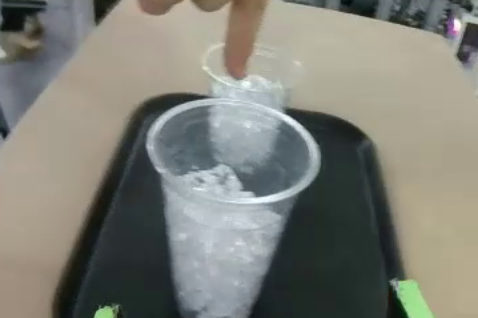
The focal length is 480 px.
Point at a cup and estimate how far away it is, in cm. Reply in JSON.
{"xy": [228, 204], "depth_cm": 23.0}
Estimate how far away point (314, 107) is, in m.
0.589
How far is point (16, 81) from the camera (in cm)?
211.5
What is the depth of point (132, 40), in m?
0.655
